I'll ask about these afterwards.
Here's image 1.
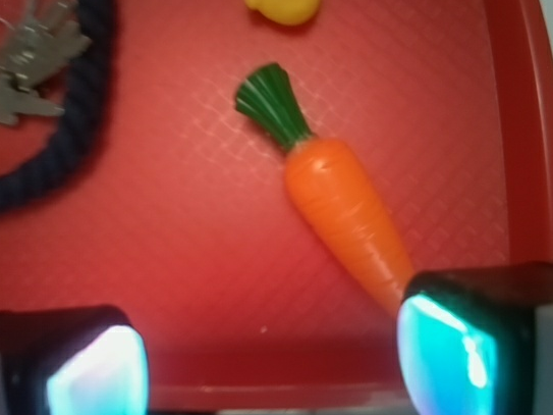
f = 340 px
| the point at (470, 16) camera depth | 0.14 m |
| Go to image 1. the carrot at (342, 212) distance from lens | 0.13 m |
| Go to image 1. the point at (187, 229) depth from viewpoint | 0.15 m |
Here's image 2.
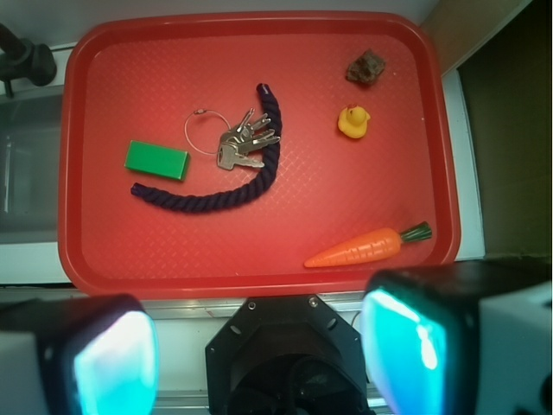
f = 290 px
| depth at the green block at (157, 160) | 0.29 m |
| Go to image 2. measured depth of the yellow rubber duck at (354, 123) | 0.29 m |
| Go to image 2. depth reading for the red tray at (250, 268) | 0.29 m |
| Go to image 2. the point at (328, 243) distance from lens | 0.30 m |
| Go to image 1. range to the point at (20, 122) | 0.15 m |
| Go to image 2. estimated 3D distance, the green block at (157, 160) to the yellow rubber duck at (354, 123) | 0.21 m |
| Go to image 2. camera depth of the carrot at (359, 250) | 0.28 m |
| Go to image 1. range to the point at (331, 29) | 0.15 m |
